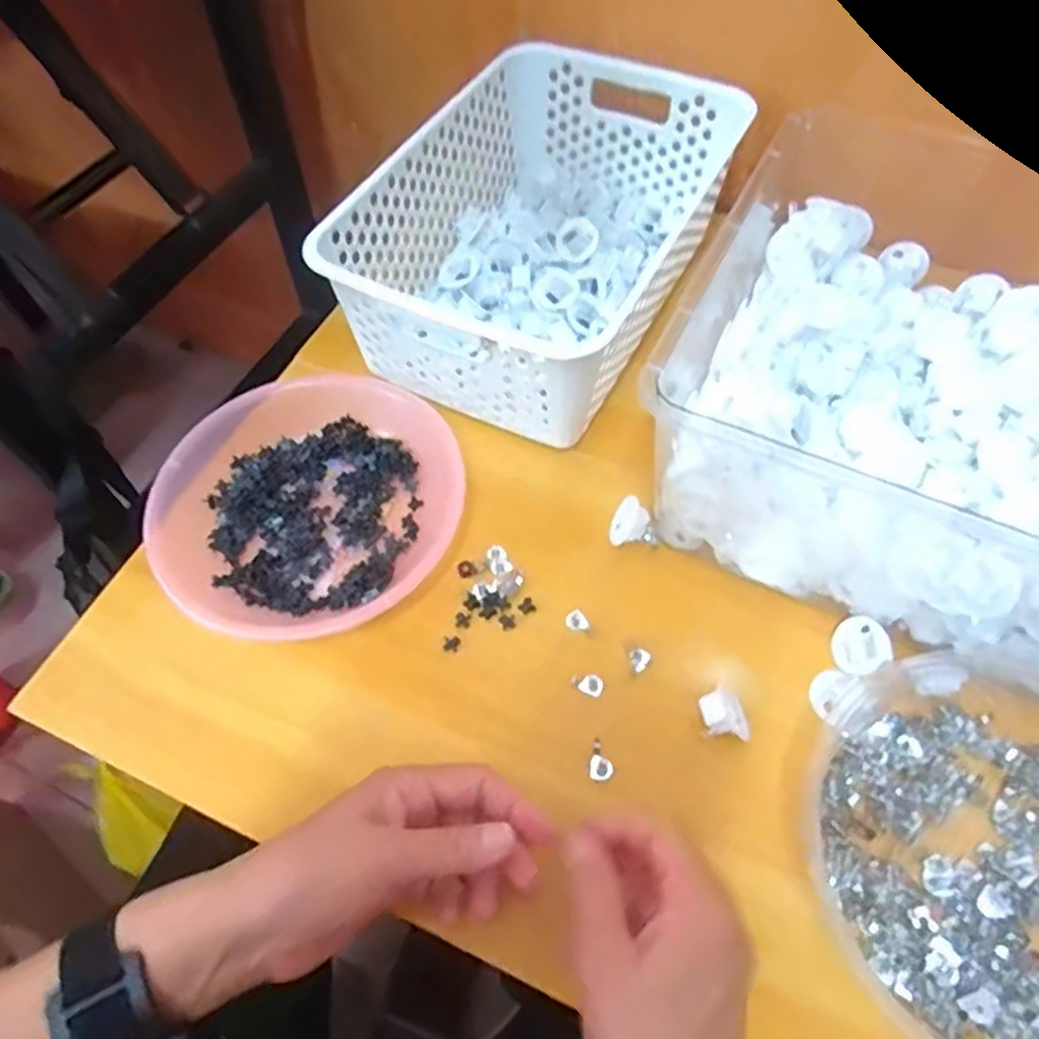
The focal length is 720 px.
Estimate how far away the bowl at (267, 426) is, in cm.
46.0
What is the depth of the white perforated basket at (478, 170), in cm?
53.0
